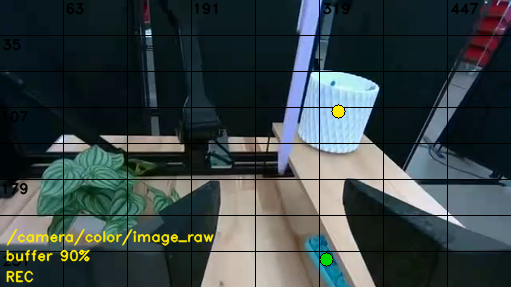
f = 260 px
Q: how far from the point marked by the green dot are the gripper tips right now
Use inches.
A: Around 14.6 in, I'd say.
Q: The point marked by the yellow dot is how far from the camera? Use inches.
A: Close to 16.9 in.
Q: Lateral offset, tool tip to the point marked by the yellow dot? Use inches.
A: From here, 4.9 in to the right.
